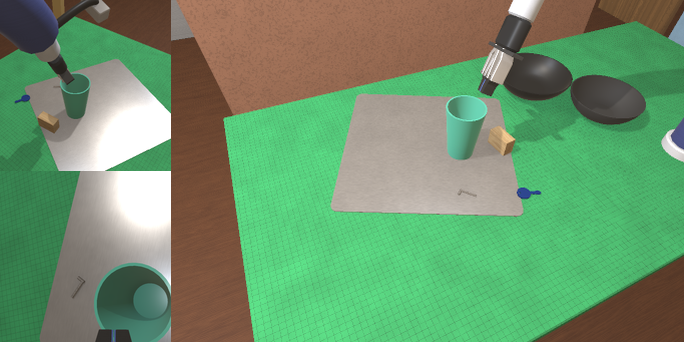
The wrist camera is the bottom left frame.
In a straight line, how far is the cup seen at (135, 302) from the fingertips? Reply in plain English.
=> Straight-line range from the fingertips to the cup seen at (135, 302): 14.9 cm.
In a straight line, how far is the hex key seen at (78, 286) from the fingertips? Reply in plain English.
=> Straight-line range from the fingertips to the hex key seen at (78, 286): 18.5 cm.
